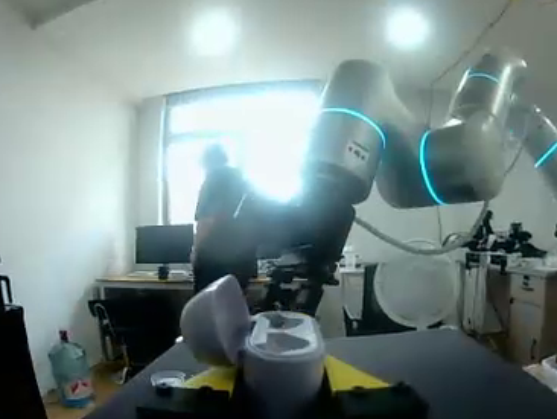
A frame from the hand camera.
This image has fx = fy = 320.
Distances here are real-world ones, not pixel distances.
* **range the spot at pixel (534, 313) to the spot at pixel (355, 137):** 1.74 m.
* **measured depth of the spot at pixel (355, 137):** 0.34 m.
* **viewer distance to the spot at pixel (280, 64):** 2.59 m.
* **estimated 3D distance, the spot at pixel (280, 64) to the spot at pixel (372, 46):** 0.79 m.
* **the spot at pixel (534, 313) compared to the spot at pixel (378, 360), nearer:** The spot at pixel (378, 360).
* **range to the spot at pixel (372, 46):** 2.26 m.
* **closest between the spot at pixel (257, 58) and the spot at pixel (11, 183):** The spot at pixel (11, 183).
